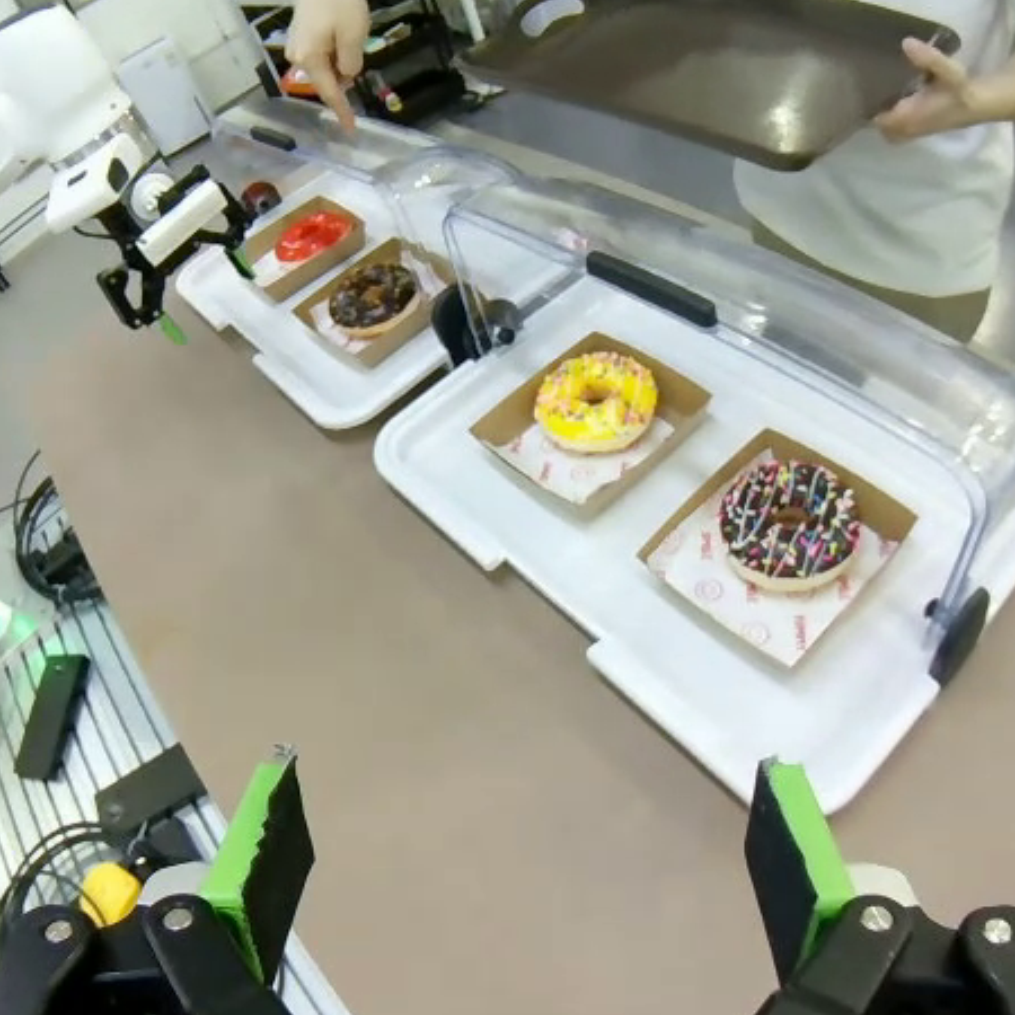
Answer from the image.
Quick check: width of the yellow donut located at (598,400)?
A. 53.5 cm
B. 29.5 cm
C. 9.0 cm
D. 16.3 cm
C
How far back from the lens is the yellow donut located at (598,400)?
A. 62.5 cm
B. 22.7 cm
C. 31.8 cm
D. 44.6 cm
A
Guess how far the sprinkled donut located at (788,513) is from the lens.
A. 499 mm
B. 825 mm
A
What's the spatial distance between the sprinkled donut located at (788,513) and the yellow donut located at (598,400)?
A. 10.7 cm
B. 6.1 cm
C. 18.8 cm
C
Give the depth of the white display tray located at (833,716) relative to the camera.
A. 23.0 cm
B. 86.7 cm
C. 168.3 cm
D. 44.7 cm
D
